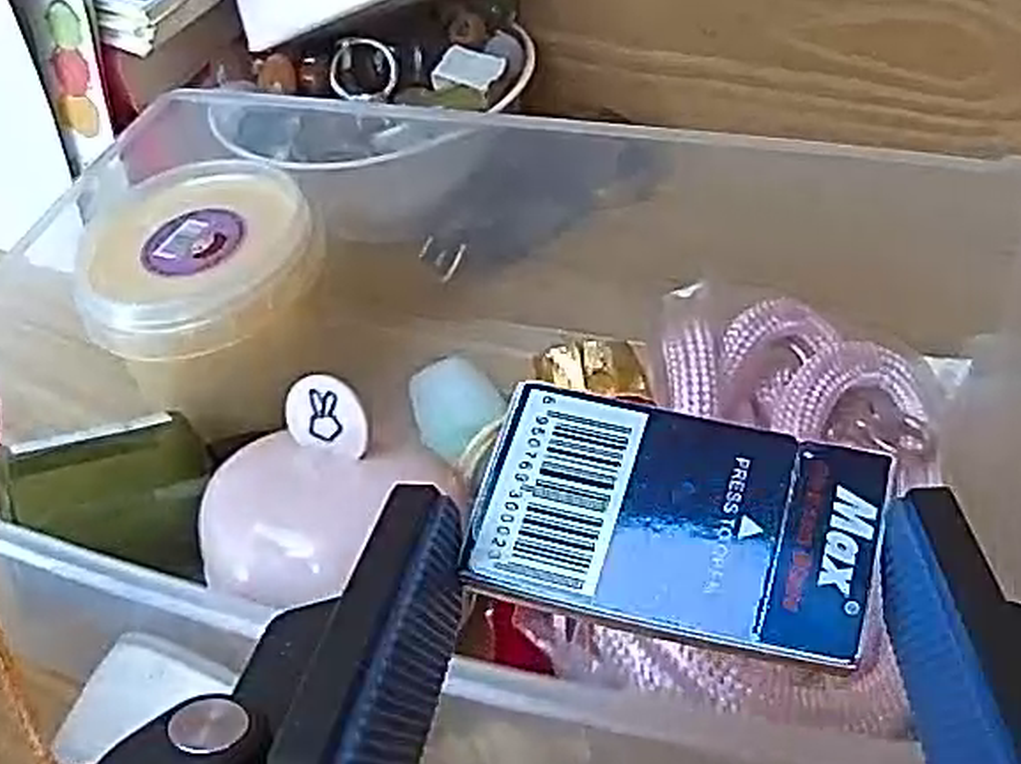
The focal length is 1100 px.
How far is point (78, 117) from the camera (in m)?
0.319
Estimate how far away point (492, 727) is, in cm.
16.4
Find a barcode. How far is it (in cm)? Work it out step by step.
Location: (568, 466)
Endpoints: (500, 473), (617, 511)
Size in pixels = sqrt((617 - 500)**2 + (511 - 473)**2) = 123 px
True size ~ 1.4 cm
Distance = focal length * true size / size in pixels = 1100 * 1.4 / 123 = 12.5 cm
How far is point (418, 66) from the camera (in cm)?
33.3
